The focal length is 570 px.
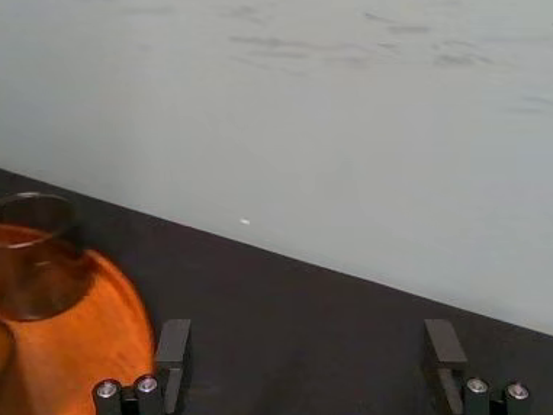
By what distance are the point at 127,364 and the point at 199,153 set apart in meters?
0.182

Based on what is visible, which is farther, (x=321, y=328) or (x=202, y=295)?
(x=202, y=295)

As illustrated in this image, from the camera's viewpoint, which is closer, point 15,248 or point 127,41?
point 15,248

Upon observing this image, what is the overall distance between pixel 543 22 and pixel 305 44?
146 mm

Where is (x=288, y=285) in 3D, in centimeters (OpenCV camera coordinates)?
(0.9, 5.6, 41.9)

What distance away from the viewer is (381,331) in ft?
1.227

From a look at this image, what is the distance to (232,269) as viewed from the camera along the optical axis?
0.435 metres

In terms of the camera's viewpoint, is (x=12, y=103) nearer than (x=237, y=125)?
No

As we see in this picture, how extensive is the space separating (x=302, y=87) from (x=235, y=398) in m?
0.203

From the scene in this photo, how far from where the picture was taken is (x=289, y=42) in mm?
379

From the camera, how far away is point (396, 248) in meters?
0.410

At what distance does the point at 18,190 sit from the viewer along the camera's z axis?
0.551 meters

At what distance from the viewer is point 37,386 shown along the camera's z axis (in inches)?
12.92

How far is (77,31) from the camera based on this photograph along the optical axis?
0.466 m

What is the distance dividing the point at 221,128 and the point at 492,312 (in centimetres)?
23.7

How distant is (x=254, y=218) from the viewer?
46.2cm

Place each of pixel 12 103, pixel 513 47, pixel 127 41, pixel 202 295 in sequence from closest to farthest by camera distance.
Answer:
pixel 513 47 → pixel 202 295 → pixel 127 41 → pixel 12 103

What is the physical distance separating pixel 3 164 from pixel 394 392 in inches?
18.20

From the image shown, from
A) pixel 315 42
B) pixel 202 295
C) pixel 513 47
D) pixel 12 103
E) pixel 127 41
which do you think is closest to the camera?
pixel 513 47

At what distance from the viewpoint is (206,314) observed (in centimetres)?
39.1

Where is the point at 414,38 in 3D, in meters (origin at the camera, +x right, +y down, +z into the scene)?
(0.084, -0.103, 0.339)

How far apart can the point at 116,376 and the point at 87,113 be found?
0.257m

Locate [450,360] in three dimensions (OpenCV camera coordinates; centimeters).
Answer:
(4.9, 4.3, 16.2)
